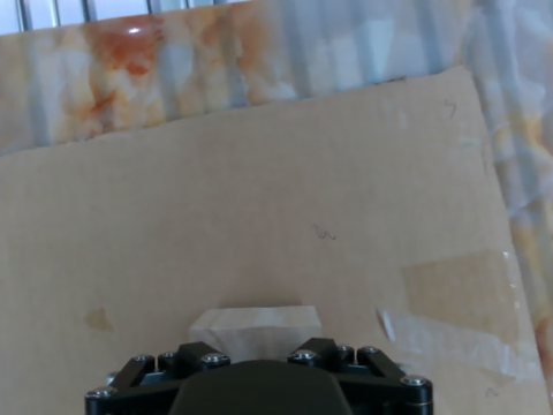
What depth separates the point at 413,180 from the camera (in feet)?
1.003

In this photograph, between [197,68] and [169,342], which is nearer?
[169,342]

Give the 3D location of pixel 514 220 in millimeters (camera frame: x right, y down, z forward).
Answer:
(139, 8, 309)

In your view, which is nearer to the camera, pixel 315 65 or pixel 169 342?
pixel 169 342

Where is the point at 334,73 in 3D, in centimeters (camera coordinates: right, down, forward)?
(3.5, -8.1, 31.6)

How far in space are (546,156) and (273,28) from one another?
7.06 inches

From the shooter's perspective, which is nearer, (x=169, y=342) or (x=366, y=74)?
(x=169, y=342)

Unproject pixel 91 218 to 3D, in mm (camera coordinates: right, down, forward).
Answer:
(-108, 6, 300)

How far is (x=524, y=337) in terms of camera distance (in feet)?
0.981

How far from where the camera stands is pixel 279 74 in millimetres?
316

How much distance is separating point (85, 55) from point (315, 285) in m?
0.195

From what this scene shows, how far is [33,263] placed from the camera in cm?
29.7

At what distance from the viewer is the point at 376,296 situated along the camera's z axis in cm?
29.8

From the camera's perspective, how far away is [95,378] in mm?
291

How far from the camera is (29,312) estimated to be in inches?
11.56

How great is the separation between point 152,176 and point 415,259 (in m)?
0.160

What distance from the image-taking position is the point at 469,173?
30.7cm

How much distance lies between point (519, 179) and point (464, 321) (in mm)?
90

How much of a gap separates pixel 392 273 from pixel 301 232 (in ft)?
0.187

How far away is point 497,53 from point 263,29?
14.1 cm

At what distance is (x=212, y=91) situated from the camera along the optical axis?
1.031ft
